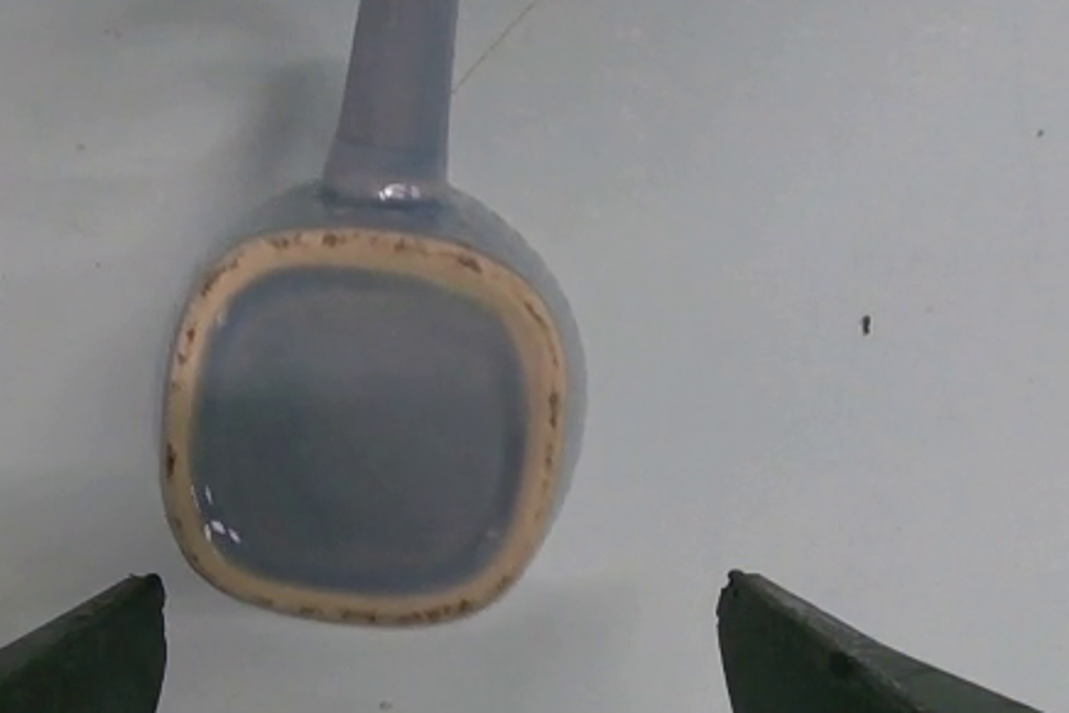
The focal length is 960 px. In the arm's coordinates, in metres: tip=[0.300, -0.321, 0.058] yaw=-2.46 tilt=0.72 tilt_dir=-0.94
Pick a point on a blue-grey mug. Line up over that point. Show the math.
Blue-grey mug: at (373, 415)
Where the gripper would land: (437, 532)
Offset right in the picture ≈ -0.008 m
Offset up in the picture ≈ 0.033 m
Picture right, in the arm's axes = (cos(yaw), sin(yaw)) = (cos(-2.46), sin(-2.46)) = (-0.777, -0.630)
Picture up, in the arm's axes = (-sin(yaw), cos(yaw)) = (0.630, -0.777)
Move = offset right * picture right + offset up * picture up = -0.008 * (-0.777, -0.630) + 0.033 * (0.630, -0.777) = (0.027, -0.021) m
New position = tip + move = (0.300, -0.321) + (0.027, -0.021) = (0.327, -0.342) m
Distance to move = sqrt(0.027^2 + (-0.021)^2) = 0.034 m
Lined up before moving (within 0.02 m)? 0.034 >= 0.02, so no
